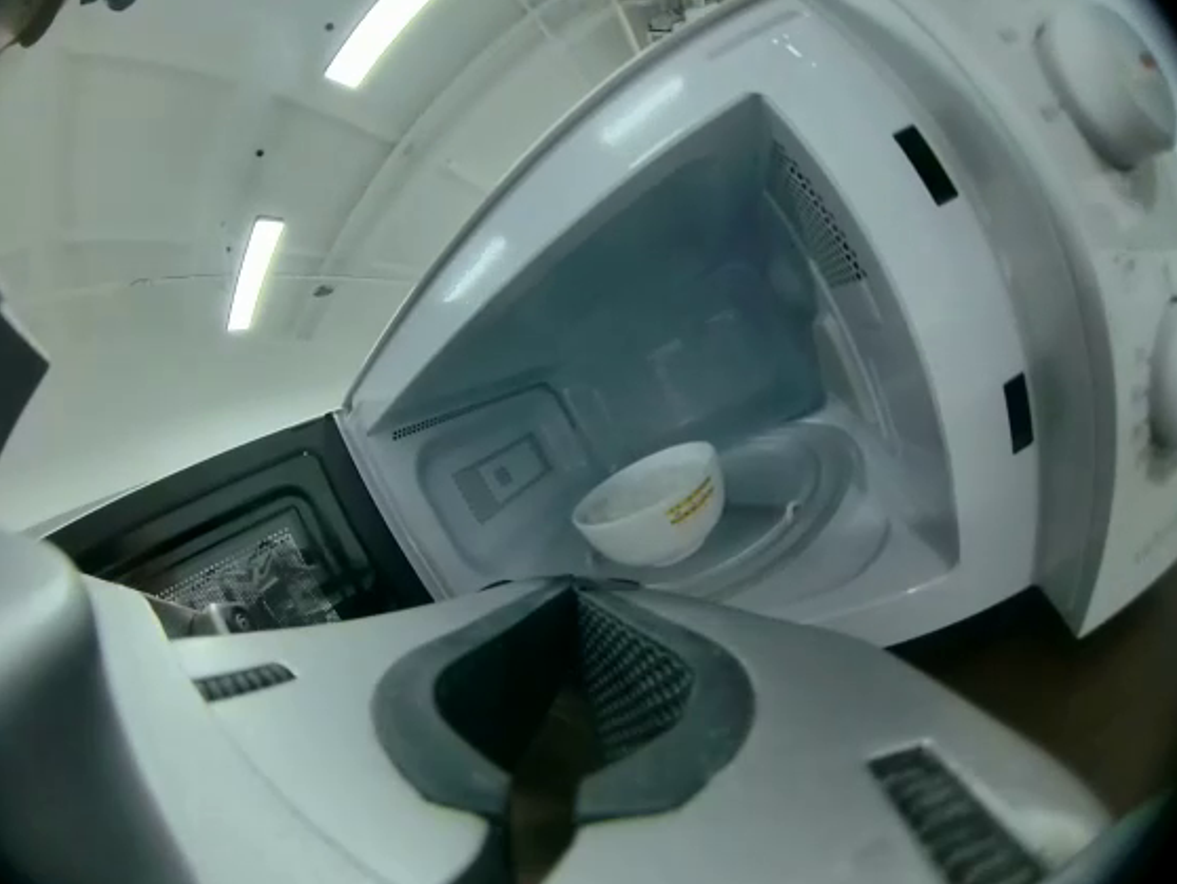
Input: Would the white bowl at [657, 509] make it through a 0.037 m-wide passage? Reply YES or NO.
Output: NO
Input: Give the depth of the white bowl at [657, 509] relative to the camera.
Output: 0.148 m
